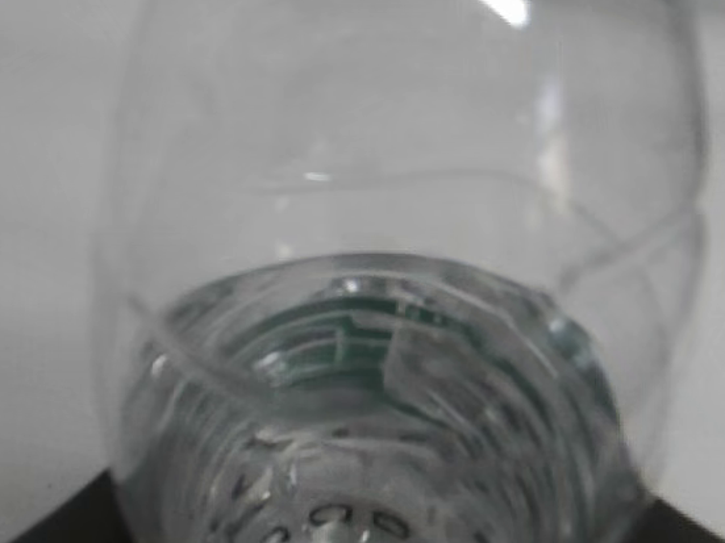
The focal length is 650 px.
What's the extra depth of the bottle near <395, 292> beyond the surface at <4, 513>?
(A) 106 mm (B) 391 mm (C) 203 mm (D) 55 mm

D

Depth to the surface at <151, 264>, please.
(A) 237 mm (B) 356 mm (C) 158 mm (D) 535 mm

A

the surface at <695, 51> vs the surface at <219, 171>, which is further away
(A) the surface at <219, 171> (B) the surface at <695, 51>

B

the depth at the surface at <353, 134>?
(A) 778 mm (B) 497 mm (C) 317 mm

C

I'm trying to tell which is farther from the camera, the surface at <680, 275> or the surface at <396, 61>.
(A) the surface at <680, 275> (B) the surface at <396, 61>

B

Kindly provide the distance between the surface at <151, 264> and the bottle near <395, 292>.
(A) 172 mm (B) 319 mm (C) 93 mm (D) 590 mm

C

